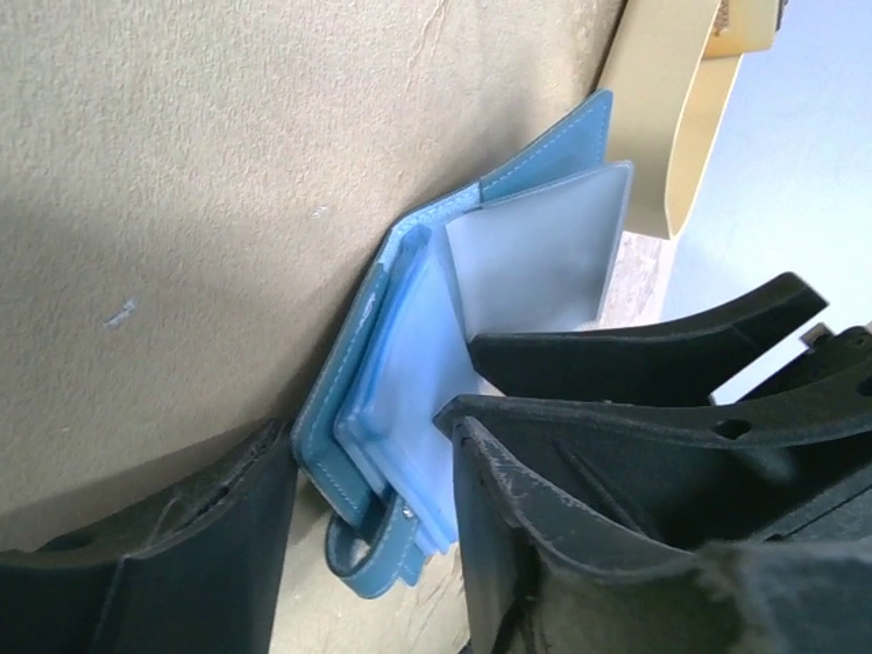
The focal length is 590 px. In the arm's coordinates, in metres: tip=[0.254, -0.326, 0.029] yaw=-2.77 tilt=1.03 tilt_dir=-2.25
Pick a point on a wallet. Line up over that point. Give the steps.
Wallet: at (493, 259)
Where the gripper would land: (373, 431)
Error right in the picture ≈ 0.078 m
Error up in the picture ≈ 0.027 m
Picture right, in the arm's axes = (cos(yaw), sin(yaw)) = (cos(-2.77), sin(-2.77)) = (-0.932, -0.363)
Picture up, in the arm's axes = (-sin(yaw), cos(yaw)) = (0.363, -0.932)
Move = error right * picture right + error up * picture up = 0.078 * (-0.932, -0.363) + 0.027 * (0.363, -0.932) = (-0.063, -0.053) m
Goal = tip + move = (0.254, -0.326) + (-0.063, -0.053) = (0.191, -0.379) m
Distance to move = sqrt((-0.063)^2 + (-0.053)^2) = 0.082 m
Already lined up (within 0.02 m)? 0.082 >= 0.02, so no
